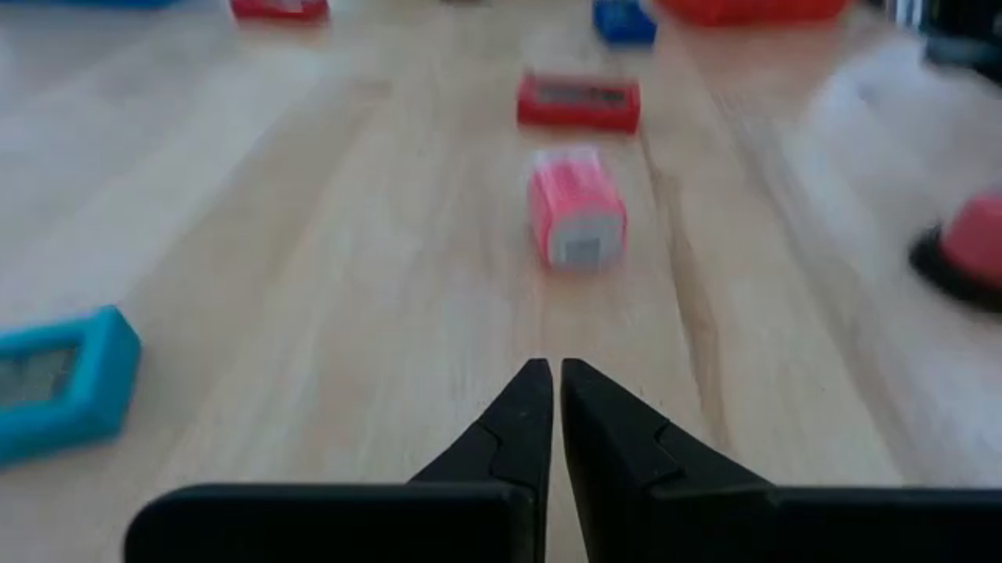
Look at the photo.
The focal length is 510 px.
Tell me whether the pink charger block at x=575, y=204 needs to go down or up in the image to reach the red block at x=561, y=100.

up

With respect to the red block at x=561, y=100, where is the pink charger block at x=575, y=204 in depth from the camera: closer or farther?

closer

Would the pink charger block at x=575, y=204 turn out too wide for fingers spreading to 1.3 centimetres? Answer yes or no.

yes

